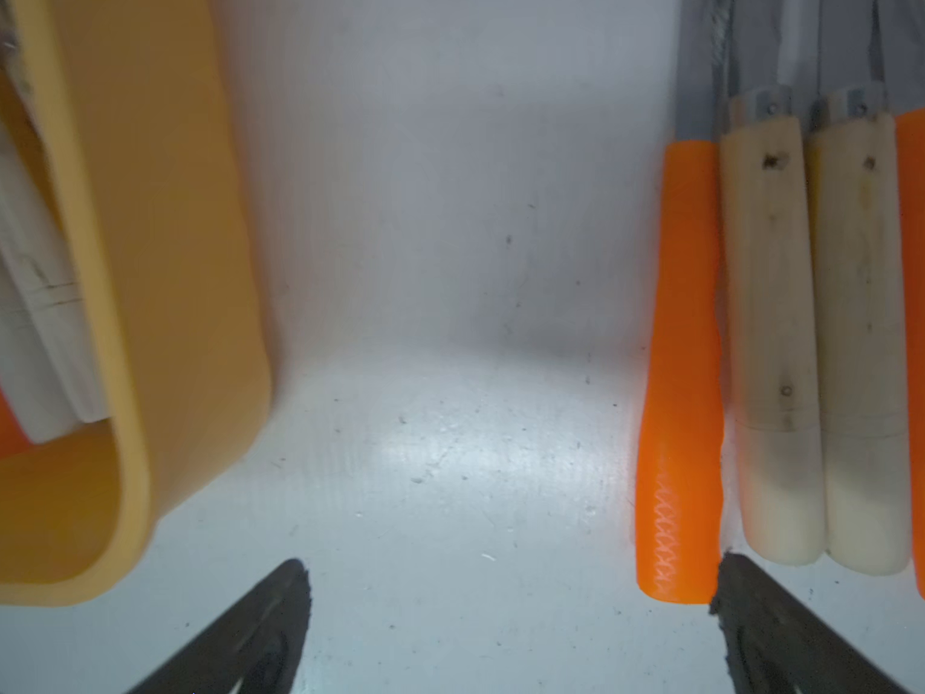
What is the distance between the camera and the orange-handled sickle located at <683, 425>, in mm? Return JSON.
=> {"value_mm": 130}
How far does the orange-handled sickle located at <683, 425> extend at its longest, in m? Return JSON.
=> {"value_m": 0.138}
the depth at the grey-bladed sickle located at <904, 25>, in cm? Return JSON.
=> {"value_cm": 11.0}
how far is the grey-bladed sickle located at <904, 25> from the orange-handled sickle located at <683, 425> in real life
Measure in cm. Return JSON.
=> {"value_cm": 11.8}
